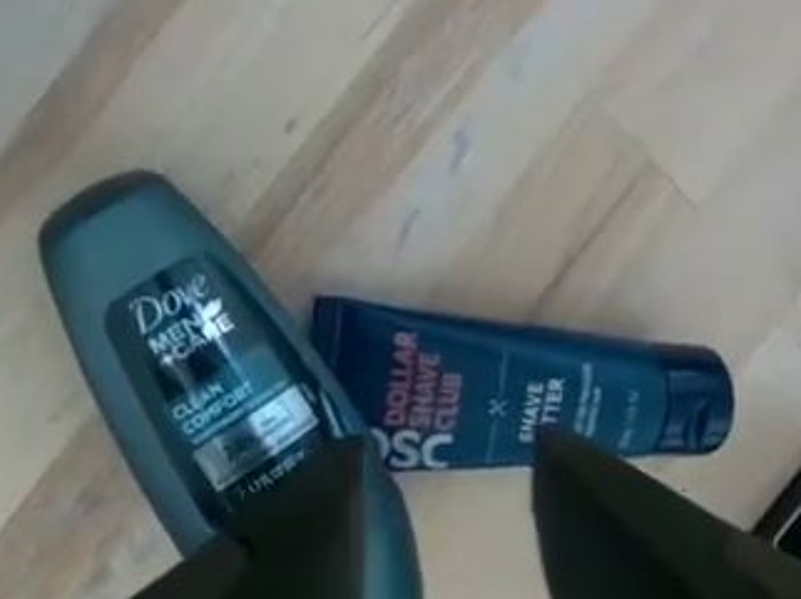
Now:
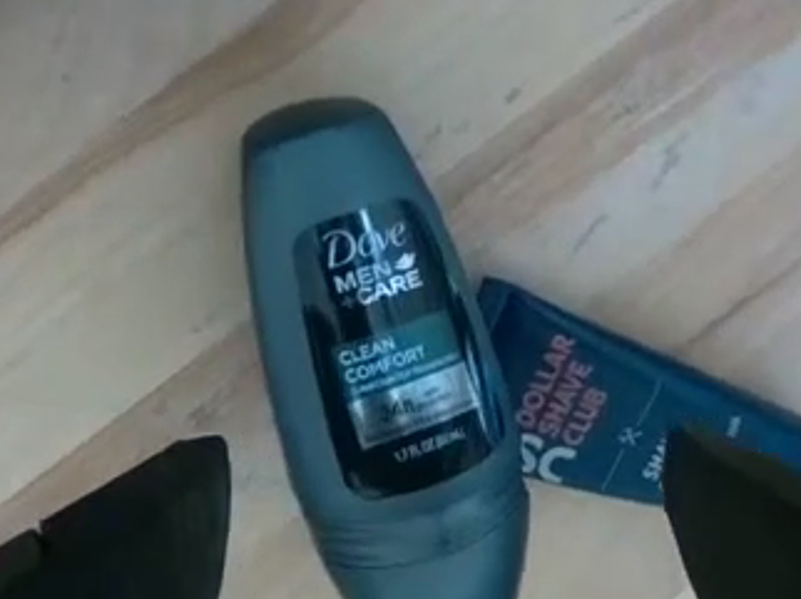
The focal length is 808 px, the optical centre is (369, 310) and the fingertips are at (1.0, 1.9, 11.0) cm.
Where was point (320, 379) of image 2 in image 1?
[161, 437]
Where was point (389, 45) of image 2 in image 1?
[161, 111]
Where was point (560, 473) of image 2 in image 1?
[445, 458]
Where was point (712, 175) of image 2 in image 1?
[506, 147]
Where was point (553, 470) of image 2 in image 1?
[437, 457]
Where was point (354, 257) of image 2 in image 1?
[162, 317]
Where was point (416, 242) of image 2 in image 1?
[225, 287]
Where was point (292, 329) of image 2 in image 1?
[125, 398]
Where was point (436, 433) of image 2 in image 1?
[283, 458]
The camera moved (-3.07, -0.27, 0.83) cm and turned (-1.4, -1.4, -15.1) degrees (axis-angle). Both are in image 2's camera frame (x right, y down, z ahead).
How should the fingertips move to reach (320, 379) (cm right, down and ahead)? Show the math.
Match in image 1: (161, 437)
Lens distortion: small
Without the rotation = (161, 437) rotated by (1.4, 1.4, 15.1) degrees = (159, 361)
Shift in x = 159 - 320 = -161 px
Pixels from centre = 159 - 369 = -210 px
Depth = (focal length * move right - pixels from centre * move ahead) / shift = (808 * (-3.07) - (-210) * 0.83) / (-161) = (-2480.56 - (-174.3)) / (-161) = -2306.26 / (-161) = 14.3 cm
Right of the camera = (x - centre x) * depth / focal length = (320 - 369) * 14.3 / 808 = -0.9 cm
Down from the camera = (y - centre y) * depth / focal length = (379 - 310) * 14.3 / 808 = 1.2 cm
From the fingertips = (right, down, depth) - fingertips = (-0.9, 1.2, 14.3) - (1.0, 1.9, 11.0) = (-1.9, -0.7, 3.3) cm
Between the fingers? no
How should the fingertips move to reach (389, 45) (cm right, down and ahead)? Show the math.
Match in image 1: (161, 111)
Lens distortion: small
Without the rotation = (161, 111) rotated by (1.4, 1.4, 15.1) degrees = (242, 46)
Shift in x = 242 - 389 = -147 px
Pixels from centre = 242 - 369 = -127 px
Depth = (focal length * move right - pixels from centre * move ahead) / shift = (808 * (-3.07) - (-127) * 0.83) / (-147) = (-2480.56 - (-105.41)) / (-147) = -2375.15 / (-147) = 16.2 cm
Right of the camera = (x - centre x) * depth / focal length = (389 - 369) * 16.2 / 808 = 0.4 cm
Down from the camera = (y - centre y) * depth / focal length = (45 - 310) * 16.2 / 808 = -5.3 cm
From the fingertips = (right, down, depth) - fingertips = (0.4, -5.3, 16.2) - (1.0, 1.9, 11.0) = (-0.6, -7.2, 5.2) cm
Between the fingers? no
